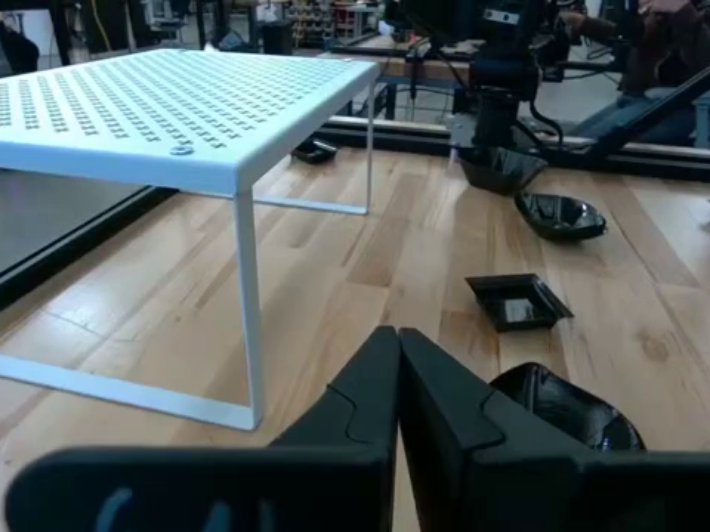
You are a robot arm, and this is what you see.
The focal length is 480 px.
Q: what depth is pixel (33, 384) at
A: 28.7 cm.
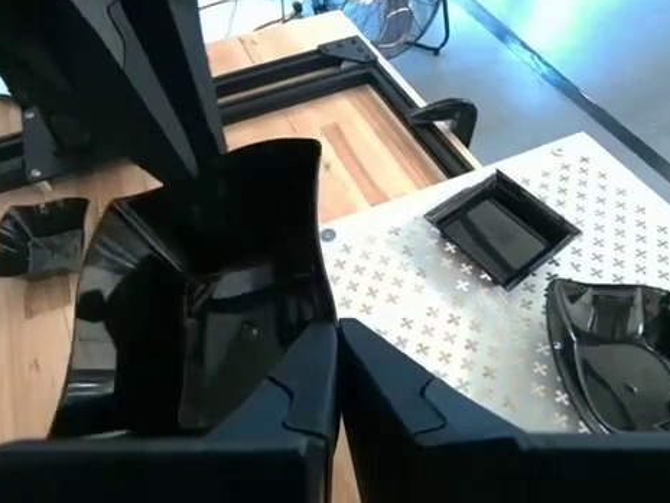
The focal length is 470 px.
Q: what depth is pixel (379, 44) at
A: 189.9 cm.
